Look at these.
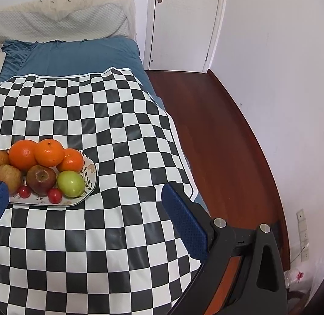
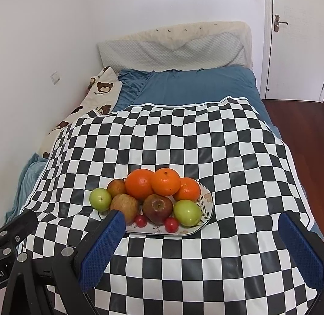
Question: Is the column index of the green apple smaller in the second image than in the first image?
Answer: no

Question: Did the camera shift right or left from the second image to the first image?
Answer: right

